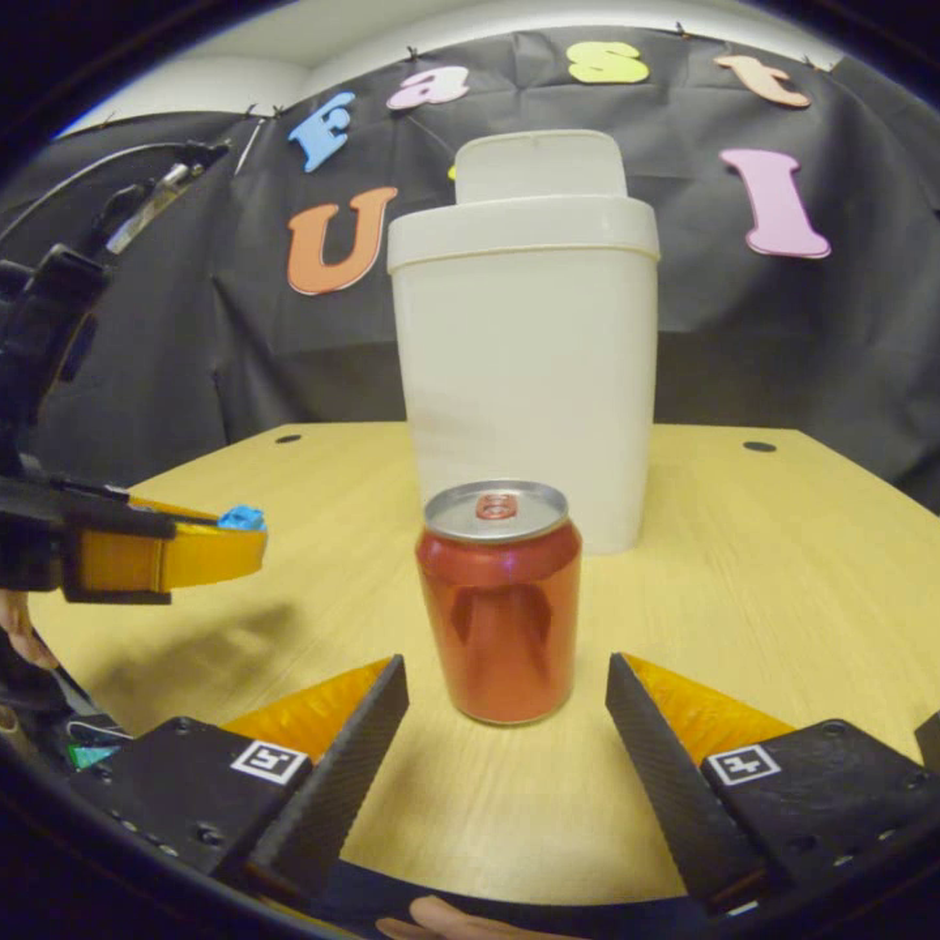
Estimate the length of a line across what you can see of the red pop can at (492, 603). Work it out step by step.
Physical size ≈ 5.8 cm
Endpoints: (426, 603), (577, 603)
Apparent size = 577 − 426 = 151 px
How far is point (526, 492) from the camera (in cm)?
17.0
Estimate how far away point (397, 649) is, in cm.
22.3
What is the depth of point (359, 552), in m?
0.337
